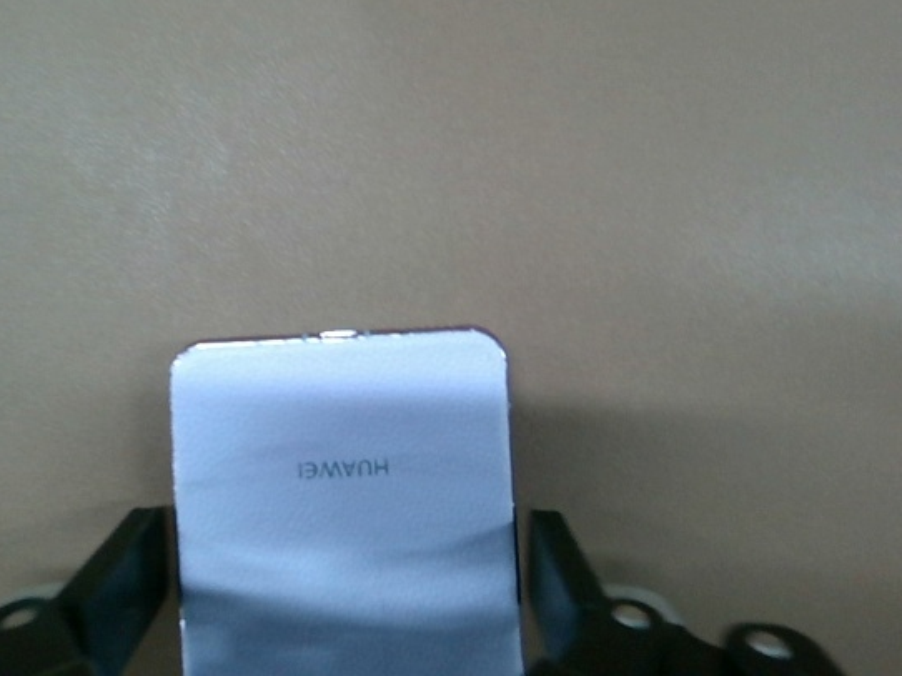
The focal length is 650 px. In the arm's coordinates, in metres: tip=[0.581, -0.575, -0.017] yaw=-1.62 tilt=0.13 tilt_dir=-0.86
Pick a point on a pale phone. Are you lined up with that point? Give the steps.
Pale phone: at (343, 502)
Going straight down, the gripper lands at: (347, 527)
Error right in the picture ≈ -0.002 m
Error up in the picture ≈ 0.017 m
Picture right, in the arm's axes = (cos(yaw), sin(yaw)) = (cos(-1.62), sin(-1.62)) = (-0.049, -0.999)
Picture up, in the arm's axes = (-sin(yaw), cos(yaw)) = (0.999, -0.049)
Move = error right * picture right + error up * picture up = -0.002 * (-0.049, -0.999) + 0.017 * (0.999, -0.049) = (0.017, 0.001) m
Goal = tip + move = (0.581, -0.575) + (0.017, 0.001) = (0.598, -0.574) m
Length of the move = sqrt(0.017^2 + 0.001^2) = 0.017 m
Lined up (within 0.02 m)? 0.017 < 0.02, so yes
